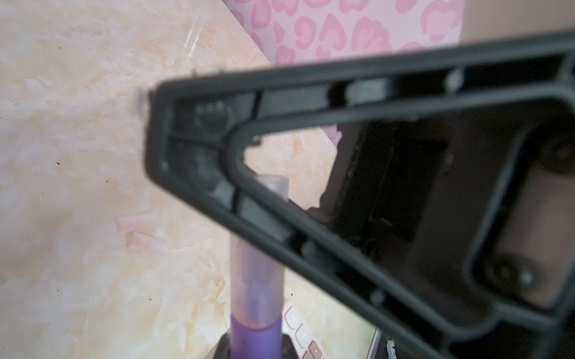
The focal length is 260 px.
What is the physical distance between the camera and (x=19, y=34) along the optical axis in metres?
0.272

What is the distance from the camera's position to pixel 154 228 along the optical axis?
26.0 cm

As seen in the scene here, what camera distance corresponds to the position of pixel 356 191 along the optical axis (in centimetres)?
9.2

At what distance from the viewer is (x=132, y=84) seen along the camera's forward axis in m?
0.338

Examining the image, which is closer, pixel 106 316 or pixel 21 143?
pixel 106 316

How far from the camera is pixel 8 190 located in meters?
0.195

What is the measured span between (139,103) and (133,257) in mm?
196

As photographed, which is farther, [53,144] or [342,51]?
[342,51]

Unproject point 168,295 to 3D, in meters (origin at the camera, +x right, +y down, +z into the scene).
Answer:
(-0.117, 0.107, 0.235)

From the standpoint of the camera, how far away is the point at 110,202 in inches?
9.60

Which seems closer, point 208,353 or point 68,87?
point 208,353

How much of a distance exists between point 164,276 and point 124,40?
329 mm

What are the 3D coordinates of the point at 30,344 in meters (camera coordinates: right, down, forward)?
(-0.187, 0.112, 0.159)

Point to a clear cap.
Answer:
[256,282]

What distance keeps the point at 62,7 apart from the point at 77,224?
29.9cm

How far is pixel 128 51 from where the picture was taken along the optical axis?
0.364 meters

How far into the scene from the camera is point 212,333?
0.800ft

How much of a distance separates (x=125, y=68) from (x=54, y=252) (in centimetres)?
25.1
